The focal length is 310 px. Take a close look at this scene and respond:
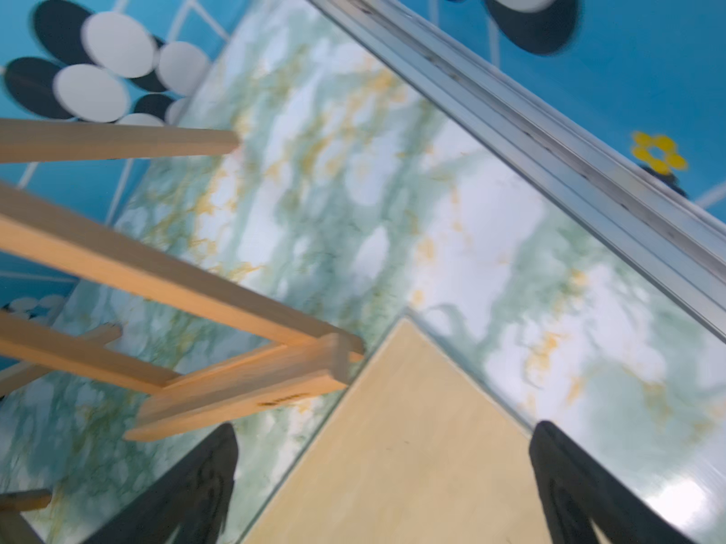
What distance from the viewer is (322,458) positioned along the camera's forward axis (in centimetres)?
22.6

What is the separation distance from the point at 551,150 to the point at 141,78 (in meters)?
0.406

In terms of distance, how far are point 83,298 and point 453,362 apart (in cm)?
43.9

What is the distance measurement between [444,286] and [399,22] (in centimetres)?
21.3

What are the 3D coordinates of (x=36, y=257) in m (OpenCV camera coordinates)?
(-0.121, -0.005, 0.119)

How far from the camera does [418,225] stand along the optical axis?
0.725ft

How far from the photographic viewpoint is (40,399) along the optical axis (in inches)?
15.48

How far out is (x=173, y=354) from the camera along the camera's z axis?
31.1 cm

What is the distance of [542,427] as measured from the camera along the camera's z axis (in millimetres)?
98

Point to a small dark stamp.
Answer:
[277, 400]

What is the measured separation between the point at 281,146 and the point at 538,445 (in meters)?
0.281

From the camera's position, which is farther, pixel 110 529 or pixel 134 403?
pixel 134 403

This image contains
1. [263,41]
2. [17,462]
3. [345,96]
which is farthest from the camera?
[17,462]

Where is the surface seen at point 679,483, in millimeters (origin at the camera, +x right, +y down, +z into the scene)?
(160, 100, 147)

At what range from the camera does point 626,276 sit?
0.170 meters

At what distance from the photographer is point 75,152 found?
0.683 ft

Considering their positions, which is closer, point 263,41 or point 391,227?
point 391,227

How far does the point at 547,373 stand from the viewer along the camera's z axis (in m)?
0.176
